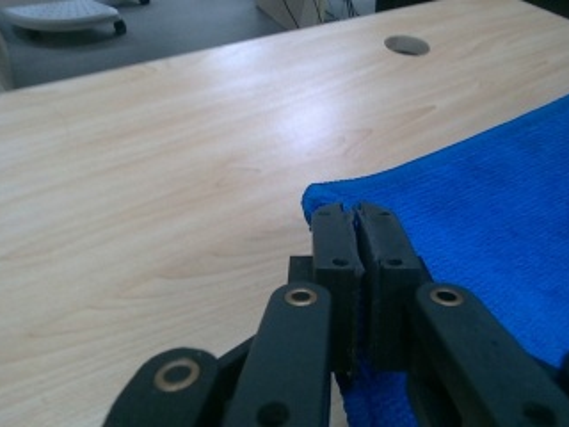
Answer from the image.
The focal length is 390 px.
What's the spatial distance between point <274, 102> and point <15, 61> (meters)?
1.65 m

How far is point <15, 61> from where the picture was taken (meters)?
1.54 m

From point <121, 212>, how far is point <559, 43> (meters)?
0.50 m

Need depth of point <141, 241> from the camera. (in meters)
0.23 m

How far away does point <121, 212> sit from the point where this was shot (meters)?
0.24 m

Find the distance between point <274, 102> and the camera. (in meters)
0.33 m

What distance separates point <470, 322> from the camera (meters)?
0.06 m

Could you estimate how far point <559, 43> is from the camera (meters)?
0.42 m

